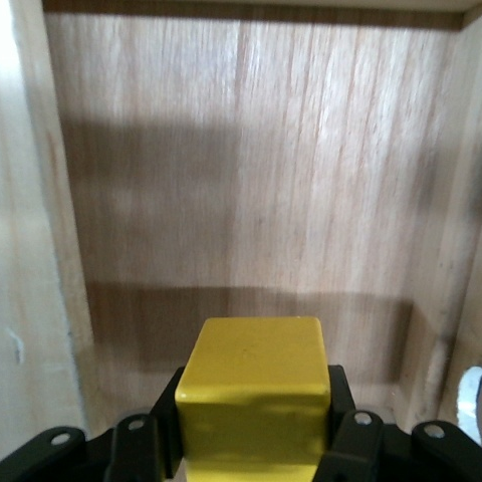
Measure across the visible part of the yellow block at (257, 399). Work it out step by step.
True span ~ 4.8 cm
Opposite edges: (175, 399), (330, 399)
Span in pixels = 330 - 175 = 155 px
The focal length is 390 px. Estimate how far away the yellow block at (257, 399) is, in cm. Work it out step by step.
Depth = focal length * true span / span in pixels = 390 * 4.8 / 155 = 12.1 cm
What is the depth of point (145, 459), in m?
0.091
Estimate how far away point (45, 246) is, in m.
0.131
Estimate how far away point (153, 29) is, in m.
0.160
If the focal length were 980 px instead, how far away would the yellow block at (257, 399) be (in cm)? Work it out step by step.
Depth = focal length * true span / span in pixels = 980 * 4.8 / 155 = 30.3 cm
